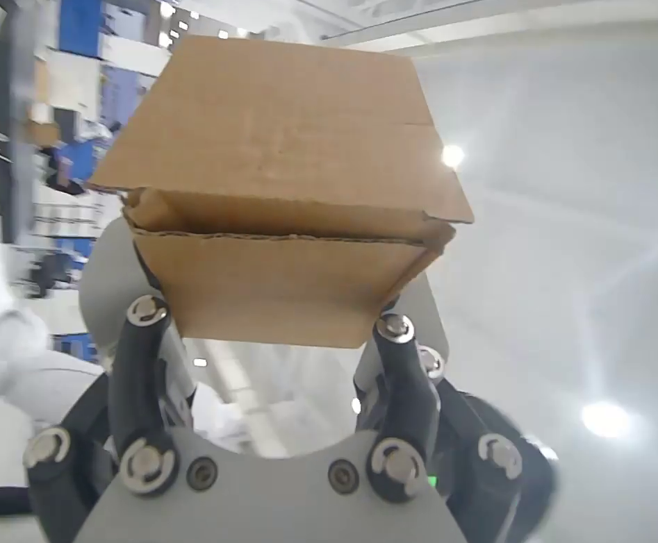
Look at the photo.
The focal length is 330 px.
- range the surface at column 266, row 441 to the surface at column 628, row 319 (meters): 6.86
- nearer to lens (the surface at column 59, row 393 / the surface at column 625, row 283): surface at column 59, row 393
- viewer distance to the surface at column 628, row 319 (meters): 4.78
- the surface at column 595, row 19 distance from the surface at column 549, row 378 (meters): 4.96
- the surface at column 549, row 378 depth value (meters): 5.56
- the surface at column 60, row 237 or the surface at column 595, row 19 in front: surface at column 595, row 19
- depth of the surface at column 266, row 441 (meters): 7.65
